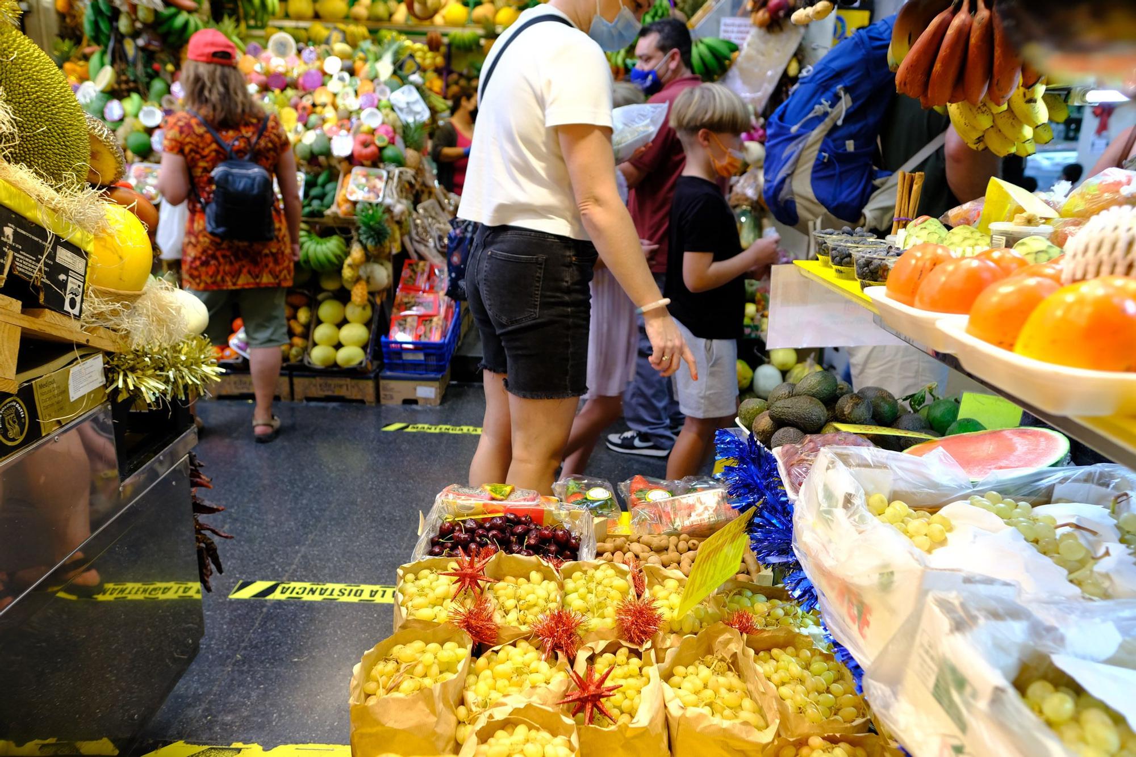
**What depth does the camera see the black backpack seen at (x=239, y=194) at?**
8.9 ft.

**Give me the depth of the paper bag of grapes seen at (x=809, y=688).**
3.8 ft.

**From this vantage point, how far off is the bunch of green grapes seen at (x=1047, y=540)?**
3.1 ft.

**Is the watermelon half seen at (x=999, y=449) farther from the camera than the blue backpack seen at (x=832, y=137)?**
No.

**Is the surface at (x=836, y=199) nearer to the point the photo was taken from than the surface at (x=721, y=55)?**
Yes.

